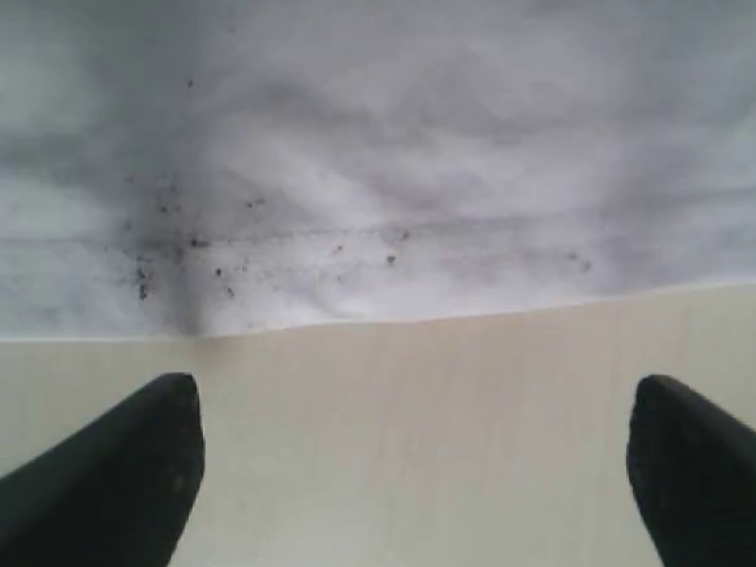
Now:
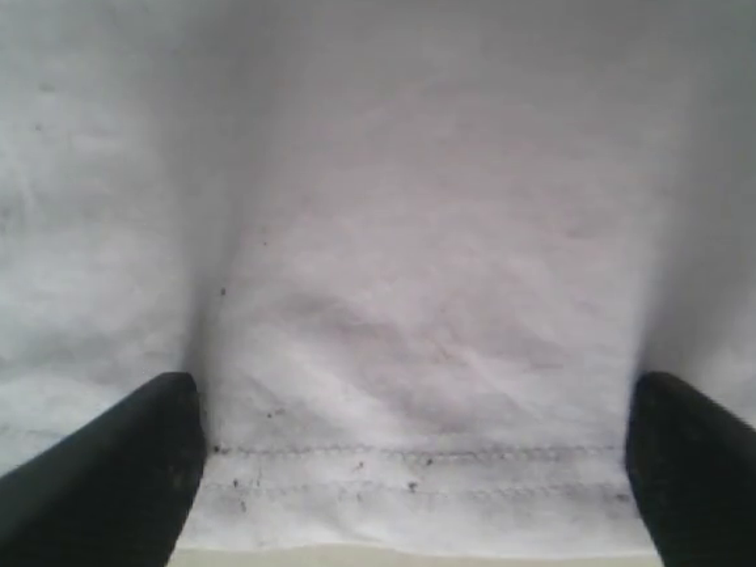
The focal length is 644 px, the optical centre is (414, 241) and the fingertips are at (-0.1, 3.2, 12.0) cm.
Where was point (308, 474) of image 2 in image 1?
[291, 257]
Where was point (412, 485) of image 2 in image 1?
[390, 258]
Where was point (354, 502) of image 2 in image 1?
[335, 283]
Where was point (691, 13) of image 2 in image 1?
out of view
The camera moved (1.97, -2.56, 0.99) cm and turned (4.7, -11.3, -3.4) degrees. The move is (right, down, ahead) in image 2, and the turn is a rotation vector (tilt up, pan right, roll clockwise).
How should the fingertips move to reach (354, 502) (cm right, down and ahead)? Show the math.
In image 1: (335, 283)
Lens distortion: small
With the camera's turn undone = (335, 283) rotated by (-4.7, 11.3, 3.4) degrees = (458, 335)
Parallax in y = 335 − 502 = -167 px
Pixels from centre = 335 − 241 = 94 px
Depth = (focal length × move down − pixels from centre × move ahead) ÷ parallax = (644 × (-2.56) − 94 × 0.99) ÷ (-167) = (-1648.64 − 93.06) ÷ (-167) = -1741.7 ÷ (-167) = 10.4 cm
Right of the camera = (x − centre x) × depth ÷ focal length = (354 − 414) × 10.4 ÷ 644 = -1.0 cm
Down from the camera = (y − centre y) × depth ÷ focal length = (502 − 241) × 10.4 ÷ 644 = 4.2 cm
From the fingertips = (right, down, depth) − fingertips = (-1.0, 4.2, 10.4) − (-0.1, 3.2, 12.0) = (-0.9, 1.0, -1.6) cm
Between the fingers? yes
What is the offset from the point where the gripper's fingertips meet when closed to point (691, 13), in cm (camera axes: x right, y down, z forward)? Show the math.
In image 1: out of view, so can't triangulate
Estimated depth ≈ 10.2 cm
Right of the camera = (x − centre x) × depth ÷ focal length = (691 − 414) × 10.2 ÷ 644 = 4.4 cm
Down from the camera = (y − centre y) × depth ÷ focal length = (13 − 241) × 10.2 ÷ 644 = -3.6 cm
From the fingertips = (right, down, depth) − fingertips = (4.4, -3.6, 10.2) − (-0.1, 3.2, 12.0) = (4.5, -6.8, -1.8) cm
Between the fingers? no
